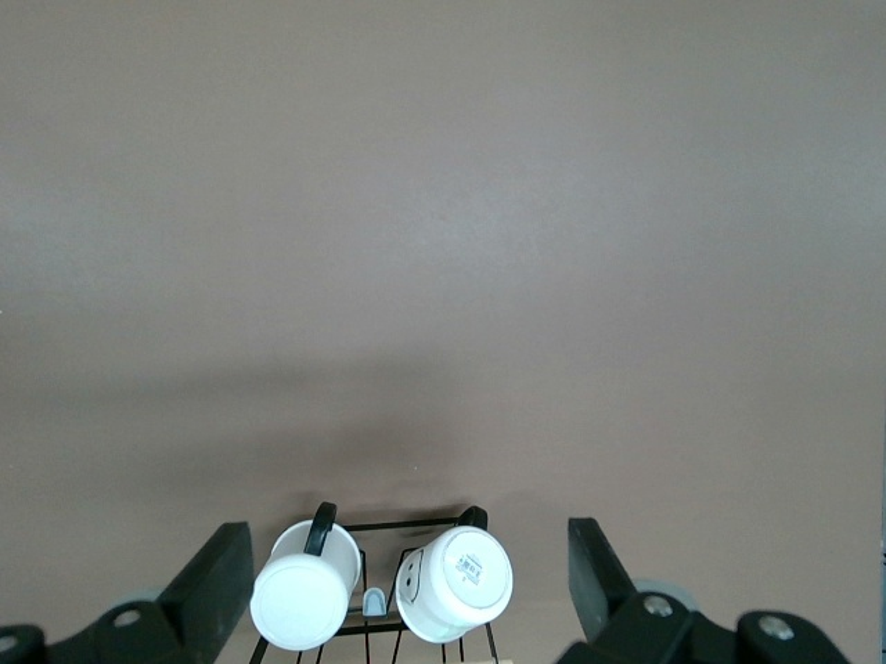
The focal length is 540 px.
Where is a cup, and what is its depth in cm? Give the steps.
Position in the image: (306, 581)
Edge pixels: (270, 558), (349, 597)
Apparent size = √((349 − 270)² + (597 − 558)²) = 88 px
Real size ≈ 7.9 cm
Distance from the camera = focal length × real size ÷ apparent size = 540 × 7.9 ÷ 88 = 48.5 cm
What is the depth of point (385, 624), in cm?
62.4
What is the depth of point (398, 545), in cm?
62.7
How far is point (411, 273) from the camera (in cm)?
59.7
